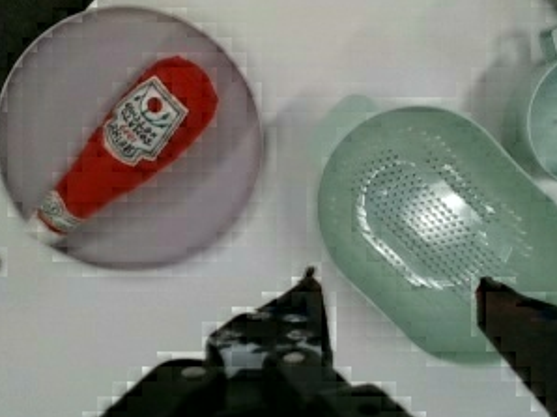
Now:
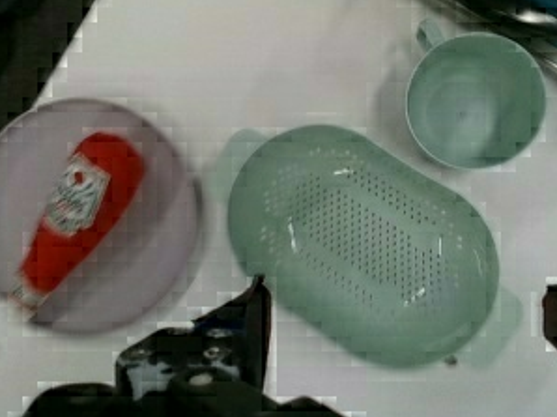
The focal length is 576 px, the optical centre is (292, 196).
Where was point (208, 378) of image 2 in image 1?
on the gripper
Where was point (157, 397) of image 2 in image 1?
on the gripper
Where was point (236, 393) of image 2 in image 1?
on the gripper
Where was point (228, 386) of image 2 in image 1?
on the gripper
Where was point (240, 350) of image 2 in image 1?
on the gripper
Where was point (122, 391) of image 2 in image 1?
on the gripper
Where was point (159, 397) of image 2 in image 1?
on the gripper
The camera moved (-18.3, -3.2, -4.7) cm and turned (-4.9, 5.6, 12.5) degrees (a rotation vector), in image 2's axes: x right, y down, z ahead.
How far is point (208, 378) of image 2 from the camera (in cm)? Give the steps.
Match in image 1: it moves with the camera, so can't triangulate
Depth by eye: about 10.1 cm
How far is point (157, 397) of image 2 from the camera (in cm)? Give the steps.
Match in image 1: it moves with the camera, so can't triangulate
Depth by eye: about 10.3 cm
